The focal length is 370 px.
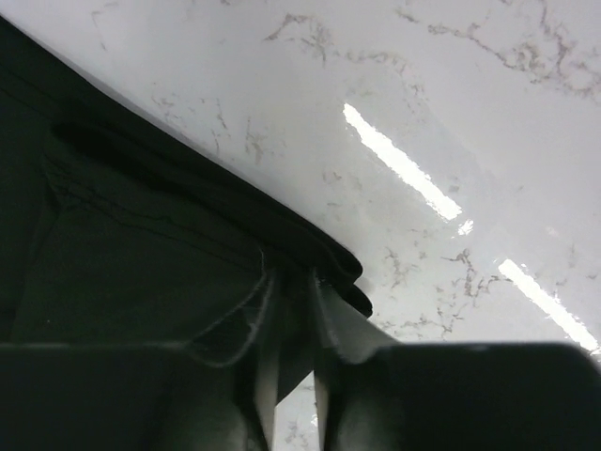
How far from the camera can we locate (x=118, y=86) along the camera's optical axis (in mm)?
124

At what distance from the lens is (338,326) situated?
0.289 feet

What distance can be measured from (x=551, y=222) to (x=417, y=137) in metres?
0.07

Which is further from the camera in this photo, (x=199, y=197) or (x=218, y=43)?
(x=199, y=197)

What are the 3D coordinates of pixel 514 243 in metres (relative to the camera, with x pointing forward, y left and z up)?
(0.149, -0.088, -0.007)

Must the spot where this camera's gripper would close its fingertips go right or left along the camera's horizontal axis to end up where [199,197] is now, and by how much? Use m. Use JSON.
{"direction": "left", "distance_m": 0.037}

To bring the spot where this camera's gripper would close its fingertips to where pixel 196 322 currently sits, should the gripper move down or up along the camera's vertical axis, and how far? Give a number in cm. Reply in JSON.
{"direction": "down", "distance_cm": 2.3}

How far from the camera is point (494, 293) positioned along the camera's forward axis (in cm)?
15.8

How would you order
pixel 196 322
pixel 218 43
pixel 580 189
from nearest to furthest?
pixel 218 43
pixel 580 189
pixel 196 322

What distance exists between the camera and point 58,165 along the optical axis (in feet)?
0.45

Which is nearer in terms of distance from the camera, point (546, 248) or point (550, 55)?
point (550, 55)

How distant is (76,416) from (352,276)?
0.13 meters

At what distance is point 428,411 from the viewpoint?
30mm

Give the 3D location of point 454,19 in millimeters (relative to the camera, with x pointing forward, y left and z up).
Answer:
(116, -50, 66)

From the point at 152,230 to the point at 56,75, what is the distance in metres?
0.06

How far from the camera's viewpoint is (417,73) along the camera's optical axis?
123mm

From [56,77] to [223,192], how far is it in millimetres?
67

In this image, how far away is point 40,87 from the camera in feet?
0.41

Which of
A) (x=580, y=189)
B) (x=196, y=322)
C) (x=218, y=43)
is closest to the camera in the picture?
(x=218, y=43)

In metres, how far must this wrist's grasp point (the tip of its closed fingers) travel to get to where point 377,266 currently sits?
0.04

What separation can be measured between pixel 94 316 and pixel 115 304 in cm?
1.2

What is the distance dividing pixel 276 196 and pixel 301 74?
0.04 meters

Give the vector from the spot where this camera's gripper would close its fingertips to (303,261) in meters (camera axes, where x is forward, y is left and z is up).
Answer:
(0.007, -0.004, 0.006)

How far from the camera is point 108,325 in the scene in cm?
16.8

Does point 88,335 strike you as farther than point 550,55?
Yes

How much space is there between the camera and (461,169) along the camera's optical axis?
0.14 metres

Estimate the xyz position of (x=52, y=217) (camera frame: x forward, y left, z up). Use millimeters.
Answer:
(147, 100, 4)
